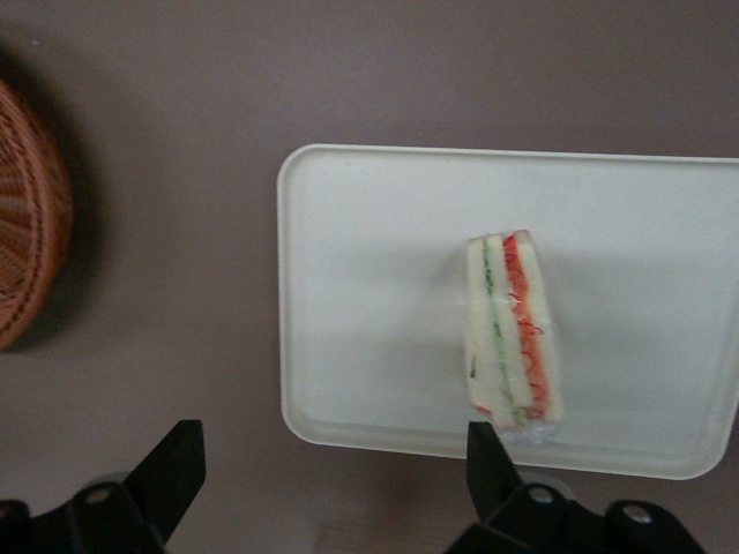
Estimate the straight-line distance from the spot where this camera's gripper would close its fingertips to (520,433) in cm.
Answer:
19.1

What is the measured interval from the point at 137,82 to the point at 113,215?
113mm

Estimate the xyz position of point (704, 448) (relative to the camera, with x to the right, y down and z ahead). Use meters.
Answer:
(0.282, 0.140, 0.378)

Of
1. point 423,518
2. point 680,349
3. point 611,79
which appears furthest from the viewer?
point 423,518

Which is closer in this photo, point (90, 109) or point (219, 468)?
point (90, 109)

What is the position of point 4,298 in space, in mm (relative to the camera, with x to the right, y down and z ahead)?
(-334, 14, 403)

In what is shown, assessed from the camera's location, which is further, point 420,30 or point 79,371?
point 79,371

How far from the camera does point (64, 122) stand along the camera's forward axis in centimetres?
37.3

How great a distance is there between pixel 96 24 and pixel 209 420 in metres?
0.352

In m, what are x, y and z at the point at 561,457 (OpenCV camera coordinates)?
(0.167, 0.155, 0.395)

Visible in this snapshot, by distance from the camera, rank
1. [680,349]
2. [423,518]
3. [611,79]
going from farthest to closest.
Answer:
[423,518] → [680,349] → [611,79]

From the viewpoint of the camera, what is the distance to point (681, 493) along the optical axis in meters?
0.391

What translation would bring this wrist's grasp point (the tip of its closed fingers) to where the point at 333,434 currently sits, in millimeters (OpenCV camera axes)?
(-25, 89, 255)

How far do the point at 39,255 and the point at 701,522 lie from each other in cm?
59.7

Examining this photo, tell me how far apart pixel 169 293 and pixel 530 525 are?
0.381 m

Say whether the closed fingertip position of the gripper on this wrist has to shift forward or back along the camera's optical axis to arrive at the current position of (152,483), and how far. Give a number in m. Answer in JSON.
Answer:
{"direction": "back", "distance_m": 0.049}

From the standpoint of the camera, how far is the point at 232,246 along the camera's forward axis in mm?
384

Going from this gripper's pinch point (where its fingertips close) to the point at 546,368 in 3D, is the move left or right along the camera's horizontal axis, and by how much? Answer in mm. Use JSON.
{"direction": "right", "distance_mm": 129}

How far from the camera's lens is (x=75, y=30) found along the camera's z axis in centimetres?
35.3

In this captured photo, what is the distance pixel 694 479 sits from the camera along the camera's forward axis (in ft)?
1.266

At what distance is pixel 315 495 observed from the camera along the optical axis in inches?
17.36

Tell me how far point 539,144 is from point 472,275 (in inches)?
4.30

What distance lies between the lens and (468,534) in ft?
0.274

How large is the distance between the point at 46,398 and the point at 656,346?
57.2 cm

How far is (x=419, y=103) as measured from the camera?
33.6 cm

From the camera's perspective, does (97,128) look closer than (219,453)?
Yes

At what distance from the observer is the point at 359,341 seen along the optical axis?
39.2cm
